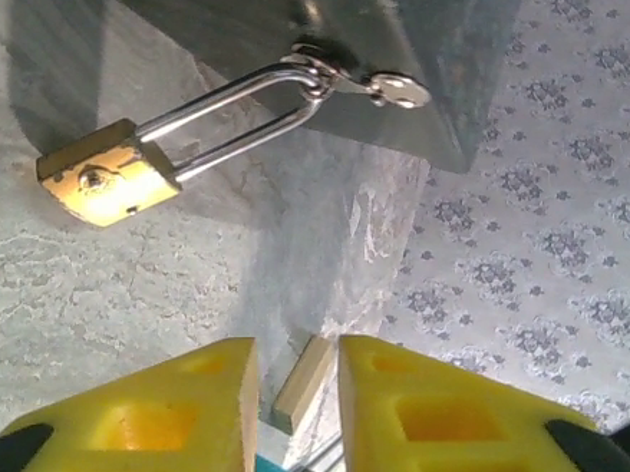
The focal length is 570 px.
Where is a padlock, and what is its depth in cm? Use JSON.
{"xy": [112, 174], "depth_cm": 14.0}
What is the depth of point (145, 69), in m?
0.170
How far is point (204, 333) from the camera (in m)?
0.247
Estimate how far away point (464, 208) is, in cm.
69.0
